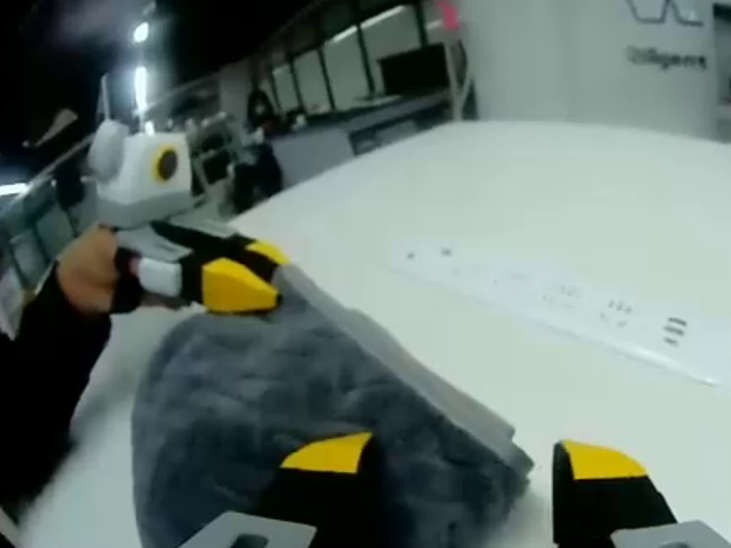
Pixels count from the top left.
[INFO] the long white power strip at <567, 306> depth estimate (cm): 20.4
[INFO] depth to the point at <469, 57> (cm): 215.5
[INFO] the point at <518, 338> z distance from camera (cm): 19.8
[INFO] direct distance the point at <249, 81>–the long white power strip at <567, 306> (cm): 621.4
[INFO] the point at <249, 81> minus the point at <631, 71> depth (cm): 361.4
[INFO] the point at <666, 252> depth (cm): 20.8
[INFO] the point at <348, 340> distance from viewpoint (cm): 15.2
